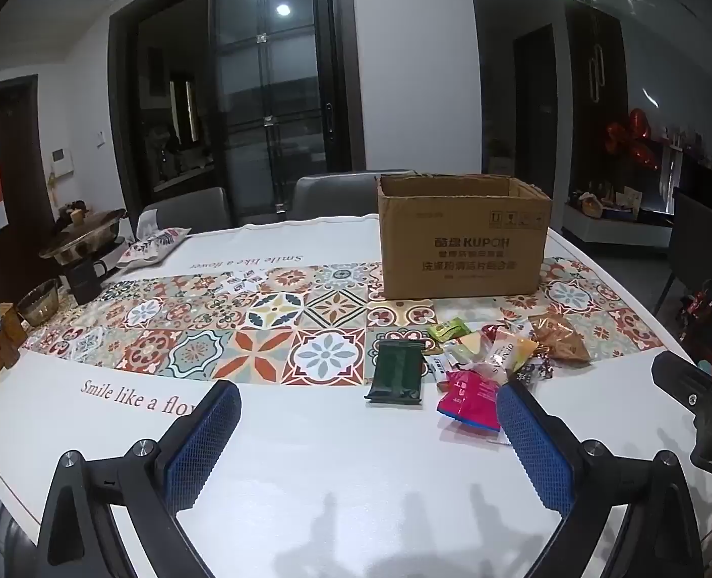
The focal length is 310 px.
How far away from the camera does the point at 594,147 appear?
1.798 metres

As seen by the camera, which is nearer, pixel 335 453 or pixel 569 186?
pixel 335 453

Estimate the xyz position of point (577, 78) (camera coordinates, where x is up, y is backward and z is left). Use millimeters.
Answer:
(1680, -1534, -1709)

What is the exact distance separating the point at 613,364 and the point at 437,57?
1.478m

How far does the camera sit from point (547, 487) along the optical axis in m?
0.059

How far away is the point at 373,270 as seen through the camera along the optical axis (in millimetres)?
522

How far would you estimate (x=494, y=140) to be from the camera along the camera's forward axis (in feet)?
10.670

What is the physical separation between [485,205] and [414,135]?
47.09 inches

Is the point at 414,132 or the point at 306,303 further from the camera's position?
the point at 414,132

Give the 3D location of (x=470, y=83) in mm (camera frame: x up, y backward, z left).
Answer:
(1003, -1186, -543)

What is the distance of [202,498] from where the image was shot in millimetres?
195

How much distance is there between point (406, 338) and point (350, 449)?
0.157 metres

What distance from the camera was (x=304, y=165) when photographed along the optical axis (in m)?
1.560

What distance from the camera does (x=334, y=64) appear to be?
125.2 centimetres

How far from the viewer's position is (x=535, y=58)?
2.072 m

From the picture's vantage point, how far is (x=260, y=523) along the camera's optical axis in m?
0.180

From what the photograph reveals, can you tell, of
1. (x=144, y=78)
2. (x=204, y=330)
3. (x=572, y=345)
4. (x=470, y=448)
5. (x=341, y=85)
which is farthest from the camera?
(x=144, y=78)

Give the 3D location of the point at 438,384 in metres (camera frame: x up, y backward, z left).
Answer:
(-0.093, -0.283, -0.080)

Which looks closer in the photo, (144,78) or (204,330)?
(204,330)

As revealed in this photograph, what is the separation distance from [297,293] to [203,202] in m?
0.673

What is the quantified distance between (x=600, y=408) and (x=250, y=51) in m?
1.905

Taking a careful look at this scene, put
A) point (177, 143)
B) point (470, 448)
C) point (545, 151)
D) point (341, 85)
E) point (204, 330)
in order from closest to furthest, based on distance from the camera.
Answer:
point (470, 448), point (204, 330), point (341, 85), point (545, 151), point (177, 143)

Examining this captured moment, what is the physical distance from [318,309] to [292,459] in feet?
0.762
